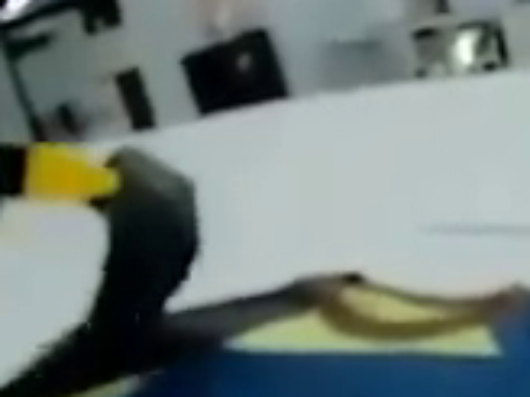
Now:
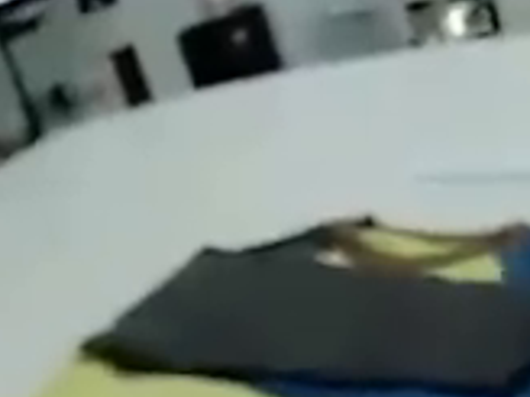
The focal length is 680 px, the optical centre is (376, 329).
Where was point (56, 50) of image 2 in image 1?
[63, 69]
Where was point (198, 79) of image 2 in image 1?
[203, 104]
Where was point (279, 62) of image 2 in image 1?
[284, 90]
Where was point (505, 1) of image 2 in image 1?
[513, 31]
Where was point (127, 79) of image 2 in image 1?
[132, 102]
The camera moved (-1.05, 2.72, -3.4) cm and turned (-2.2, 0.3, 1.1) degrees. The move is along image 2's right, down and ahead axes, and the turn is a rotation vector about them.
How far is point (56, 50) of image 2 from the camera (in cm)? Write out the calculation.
Same point in image 1: (63, 69)
Lens distortion: too large to triangulate
Estimated depth ≈ 515.7 cm
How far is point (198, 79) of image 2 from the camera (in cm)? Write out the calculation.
Same point in image 1: (203, 104)
Lens distortion: too large to triangulate
Estimated depth ≈ 272.7 cm
